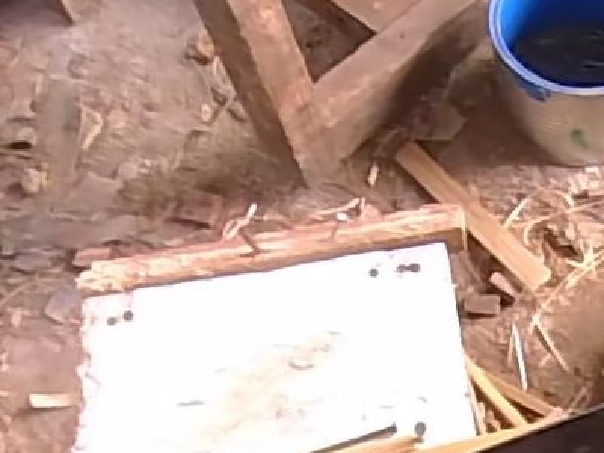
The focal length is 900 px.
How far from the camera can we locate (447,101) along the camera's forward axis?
0.82 meters

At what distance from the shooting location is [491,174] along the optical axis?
0.78 m

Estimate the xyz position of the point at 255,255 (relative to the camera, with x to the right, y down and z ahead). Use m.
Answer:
(-0.019, 0.014, 0.440)

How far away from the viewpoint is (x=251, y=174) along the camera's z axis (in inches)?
32.82

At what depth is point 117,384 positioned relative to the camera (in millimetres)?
439

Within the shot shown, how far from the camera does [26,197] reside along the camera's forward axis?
86.5cm

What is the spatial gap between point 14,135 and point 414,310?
57.6cm

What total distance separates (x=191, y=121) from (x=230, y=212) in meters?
0.11

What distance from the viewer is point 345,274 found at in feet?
1.44

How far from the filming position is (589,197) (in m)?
0.75

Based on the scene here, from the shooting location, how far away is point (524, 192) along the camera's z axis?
76.5 centimetres

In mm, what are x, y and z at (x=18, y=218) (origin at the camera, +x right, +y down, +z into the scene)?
(-239, -8, 851)

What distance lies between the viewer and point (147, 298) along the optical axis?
0.45 m

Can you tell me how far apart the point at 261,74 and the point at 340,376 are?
1.040 feet

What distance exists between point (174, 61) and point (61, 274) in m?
0.23

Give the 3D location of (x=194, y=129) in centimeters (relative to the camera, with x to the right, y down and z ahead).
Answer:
(-9.4, -9.1, 87.2)
